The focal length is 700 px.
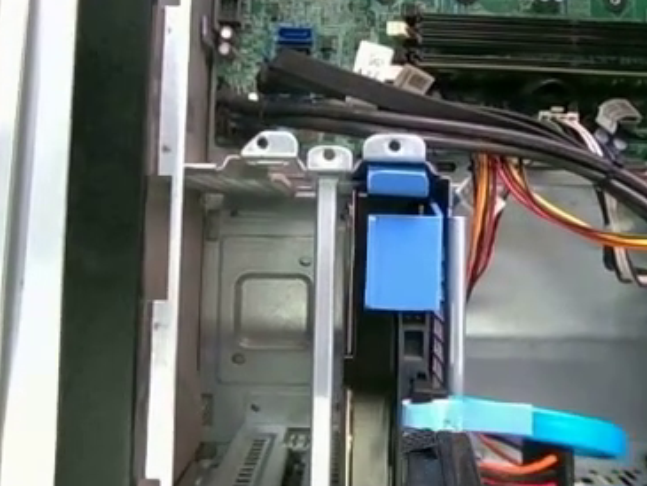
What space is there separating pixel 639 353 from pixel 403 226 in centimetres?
21.5

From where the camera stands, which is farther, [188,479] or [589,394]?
[589,394]

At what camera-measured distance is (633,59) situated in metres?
0.319

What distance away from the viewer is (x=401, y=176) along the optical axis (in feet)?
0.617

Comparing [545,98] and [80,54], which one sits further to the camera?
[545,98]

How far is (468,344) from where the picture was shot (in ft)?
1.140

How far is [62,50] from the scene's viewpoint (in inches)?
14.06

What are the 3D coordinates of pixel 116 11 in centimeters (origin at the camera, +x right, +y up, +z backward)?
(-5.2, 5.8, -17.7)

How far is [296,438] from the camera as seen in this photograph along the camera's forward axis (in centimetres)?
33.2

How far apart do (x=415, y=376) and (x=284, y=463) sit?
4.75 inches

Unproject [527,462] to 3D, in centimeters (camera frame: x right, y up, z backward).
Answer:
(5.8, -6.2, -20.0)

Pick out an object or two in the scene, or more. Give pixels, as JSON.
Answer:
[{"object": "blue data cable", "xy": [529, 424]}]

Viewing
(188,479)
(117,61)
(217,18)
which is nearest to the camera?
(117,61)

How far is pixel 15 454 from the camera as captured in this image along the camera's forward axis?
360 mm

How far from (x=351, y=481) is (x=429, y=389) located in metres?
0.033

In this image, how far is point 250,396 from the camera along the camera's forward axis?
34.9cm

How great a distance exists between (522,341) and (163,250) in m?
0.220

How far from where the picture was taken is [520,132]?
266 millimetres
